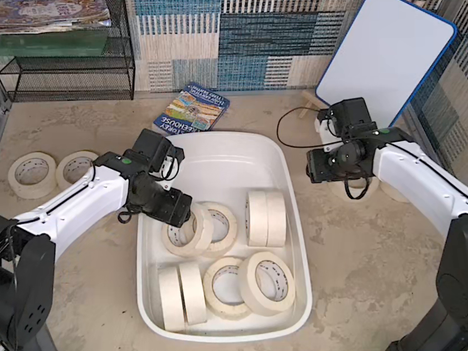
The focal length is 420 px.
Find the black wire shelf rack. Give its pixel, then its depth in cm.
(86, 54), 95.5 cm
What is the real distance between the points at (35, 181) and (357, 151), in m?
0.752
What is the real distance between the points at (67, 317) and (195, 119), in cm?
57.2
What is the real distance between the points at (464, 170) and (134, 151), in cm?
82.8
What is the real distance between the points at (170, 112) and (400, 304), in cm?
69.6
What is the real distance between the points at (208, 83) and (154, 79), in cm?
16.2
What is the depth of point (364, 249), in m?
0.930
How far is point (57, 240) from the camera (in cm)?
49.6
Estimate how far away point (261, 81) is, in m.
1.264
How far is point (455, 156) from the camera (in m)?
1.065
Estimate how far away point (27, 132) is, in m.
1.164
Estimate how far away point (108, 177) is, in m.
0.624
